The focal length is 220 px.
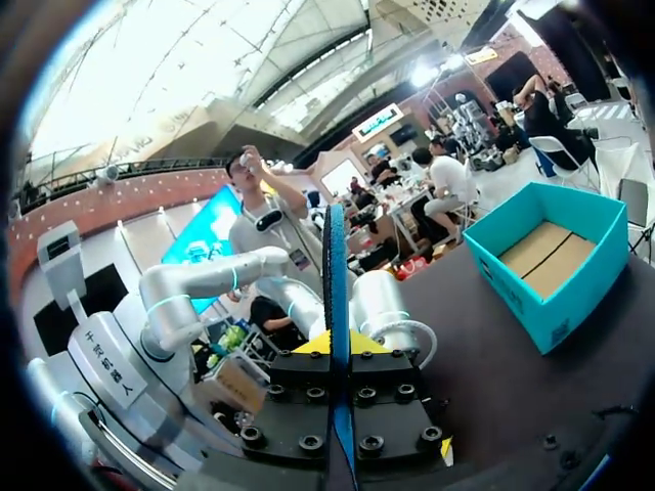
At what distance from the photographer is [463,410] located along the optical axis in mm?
257

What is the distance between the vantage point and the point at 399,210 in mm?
2420

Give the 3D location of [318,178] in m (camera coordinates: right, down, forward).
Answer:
(-0.835, -2.574, 7.244)

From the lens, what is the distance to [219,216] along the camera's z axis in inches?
57.28

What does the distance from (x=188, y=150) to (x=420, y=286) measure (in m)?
5.542

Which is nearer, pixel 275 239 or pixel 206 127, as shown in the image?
pixel 275 239

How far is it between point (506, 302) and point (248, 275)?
672 millimetres

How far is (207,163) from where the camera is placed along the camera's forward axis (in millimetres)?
4418

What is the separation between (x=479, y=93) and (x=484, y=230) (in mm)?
6238

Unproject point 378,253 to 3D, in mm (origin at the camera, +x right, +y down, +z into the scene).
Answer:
(413, 16, 2486)

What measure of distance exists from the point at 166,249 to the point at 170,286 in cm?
269.8

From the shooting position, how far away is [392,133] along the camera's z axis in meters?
6.216

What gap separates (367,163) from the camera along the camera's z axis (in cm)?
676.3

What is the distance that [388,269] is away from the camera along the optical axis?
2029 millimetres

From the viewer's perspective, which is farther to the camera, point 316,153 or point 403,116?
point 316,153

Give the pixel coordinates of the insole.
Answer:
[335,297]

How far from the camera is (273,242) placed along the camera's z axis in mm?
1003

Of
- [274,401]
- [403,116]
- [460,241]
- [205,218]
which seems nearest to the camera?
[274,401]
